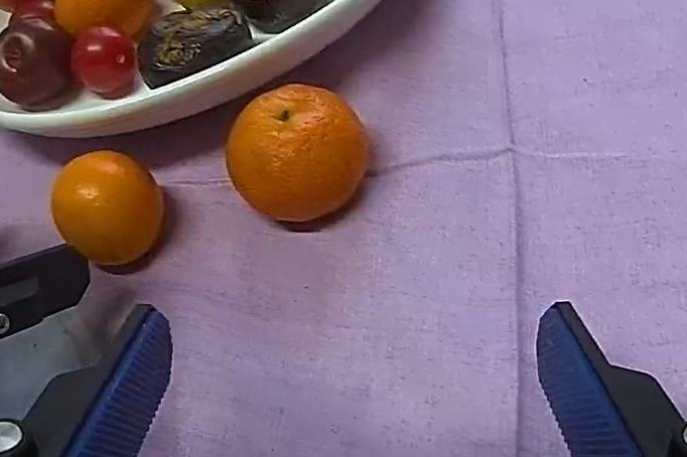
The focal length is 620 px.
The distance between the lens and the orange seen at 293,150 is 7.0 in.
